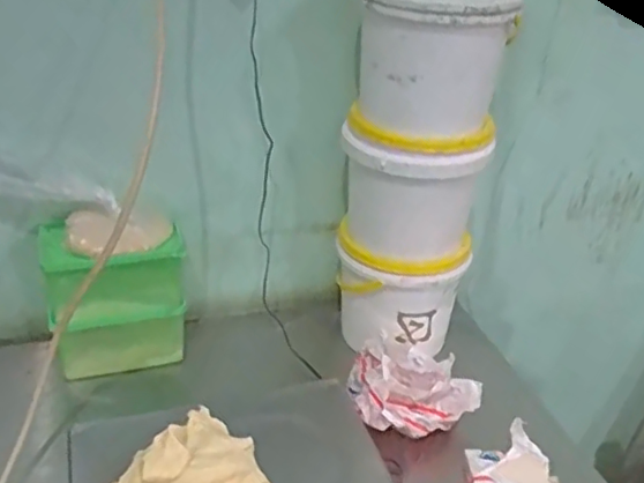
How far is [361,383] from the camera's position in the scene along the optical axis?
919mm

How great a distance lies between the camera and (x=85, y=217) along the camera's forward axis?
93.6cm

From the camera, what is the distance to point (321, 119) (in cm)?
106.6

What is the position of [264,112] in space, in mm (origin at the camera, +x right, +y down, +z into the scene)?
(-83, -187, 996)

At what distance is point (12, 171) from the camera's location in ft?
3.29

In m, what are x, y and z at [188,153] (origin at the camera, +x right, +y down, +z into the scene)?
(-0.201, -0.133, 1.029)

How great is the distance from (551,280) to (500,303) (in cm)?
11.1

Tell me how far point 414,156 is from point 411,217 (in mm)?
95

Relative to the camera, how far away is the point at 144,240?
3.394 feet

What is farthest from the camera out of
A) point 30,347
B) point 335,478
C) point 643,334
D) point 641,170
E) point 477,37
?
point 643,334

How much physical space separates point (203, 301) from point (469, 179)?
0.50 metres

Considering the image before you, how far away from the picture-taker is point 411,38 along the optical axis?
84.7 centimetres

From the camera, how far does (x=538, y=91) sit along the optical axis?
1.13 m

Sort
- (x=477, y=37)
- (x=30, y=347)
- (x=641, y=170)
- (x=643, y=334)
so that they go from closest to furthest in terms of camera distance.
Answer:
1. (x=477, y=37)
2. (x=30, y=347)
3. (x=641, y=170)
4. (x=643, y=334)

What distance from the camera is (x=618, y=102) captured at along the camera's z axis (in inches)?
47.30

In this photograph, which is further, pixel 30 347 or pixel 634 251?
pixel 634 251

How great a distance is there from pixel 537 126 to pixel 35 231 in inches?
32.34

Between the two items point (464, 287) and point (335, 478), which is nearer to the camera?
point (335, 478)

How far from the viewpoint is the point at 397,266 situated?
3.198 ft

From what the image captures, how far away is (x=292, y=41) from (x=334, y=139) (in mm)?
179

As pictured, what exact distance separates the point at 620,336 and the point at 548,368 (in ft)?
0.56

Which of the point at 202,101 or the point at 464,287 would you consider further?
the point at 464,287

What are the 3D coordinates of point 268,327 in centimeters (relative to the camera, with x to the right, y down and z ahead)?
(-8.5, 13.5, 108.2)
